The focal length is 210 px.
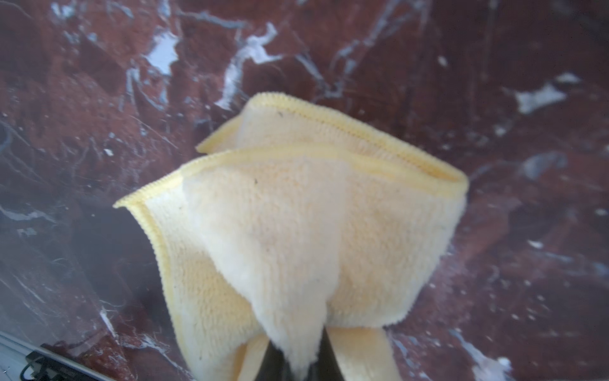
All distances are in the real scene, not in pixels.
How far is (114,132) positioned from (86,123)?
0.024 m

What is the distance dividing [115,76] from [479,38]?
0.563 ft

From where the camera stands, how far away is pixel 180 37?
0.102 metres

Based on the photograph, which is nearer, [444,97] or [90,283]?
[444,97]

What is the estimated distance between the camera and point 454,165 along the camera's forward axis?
0.286ft

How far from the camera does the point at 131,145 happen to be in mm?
135

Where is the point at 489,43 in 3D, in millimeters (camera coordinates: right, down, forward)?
(65, -46, 72)

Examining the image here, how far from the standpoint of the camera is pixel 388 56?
0.081 m

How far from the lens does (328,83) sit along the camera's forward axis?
0.090 m

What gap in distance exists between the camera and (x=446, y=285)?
0.347ft

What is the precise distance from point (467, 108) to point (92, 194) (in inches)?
9.35

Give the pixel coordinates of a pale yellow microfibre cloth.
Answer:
[296, 231]

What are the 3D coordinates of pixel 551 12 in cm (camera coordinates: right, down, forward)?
(7.8, -5.1, 6.6)

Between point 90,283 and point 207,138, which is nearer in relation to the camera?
point 207,138

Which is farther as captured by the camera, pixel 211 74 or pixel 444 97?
pixel 211 74

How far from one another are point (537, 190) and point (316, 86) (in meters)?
0.094

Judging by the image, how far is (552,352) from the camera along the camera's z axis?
10.1 centimetres

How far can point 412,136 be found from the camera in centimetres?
8.8
